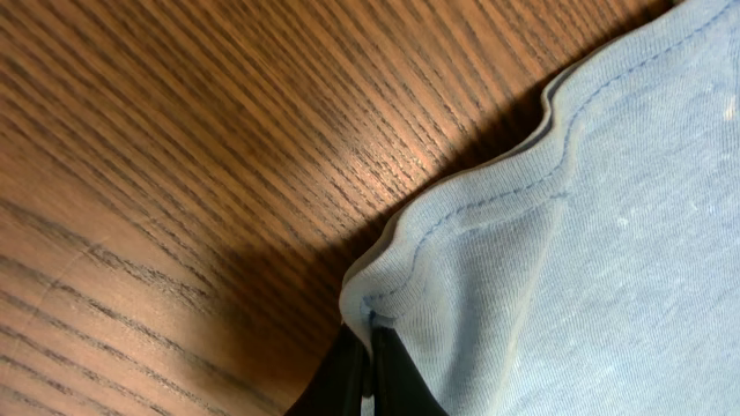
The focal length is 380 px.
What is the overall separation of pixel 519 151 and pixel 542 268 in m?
0.034

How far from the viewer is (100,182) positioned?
0.263 ft

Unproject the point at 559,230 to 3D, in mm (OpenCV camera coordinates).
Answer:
(51, 6, 102)

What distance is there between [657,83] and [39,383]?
168 mm

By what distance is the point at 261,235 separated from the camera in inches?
3.53

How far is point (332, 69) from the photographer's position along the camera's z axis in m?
0.085

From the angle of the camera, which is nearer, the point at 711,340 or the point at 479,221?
the point at 479,221

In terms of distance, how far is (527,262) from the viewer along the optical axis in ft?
0.326

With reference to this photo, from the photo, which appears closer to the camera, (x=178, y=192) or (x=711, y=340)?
(x=178, y=192)

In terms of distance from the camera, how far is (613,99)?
0.097 metres

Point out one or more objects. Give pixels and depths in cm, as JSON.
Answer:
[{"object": "shirt", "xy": [601, 231], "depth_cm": 10.5}]

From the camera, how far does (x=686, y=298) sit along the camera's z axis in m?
0.117

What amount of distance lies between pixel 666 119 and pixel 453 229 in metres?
0.066

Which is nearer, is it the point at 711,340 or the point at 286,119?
the point at 286,119

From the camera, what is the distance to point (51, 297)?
0.083 meters

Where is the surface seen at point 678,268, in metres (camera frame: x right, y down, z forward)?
(0.094, 0.018, 0.114)

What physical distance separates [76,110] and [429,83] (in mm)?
77

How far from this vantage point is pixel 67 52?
0.075 metres
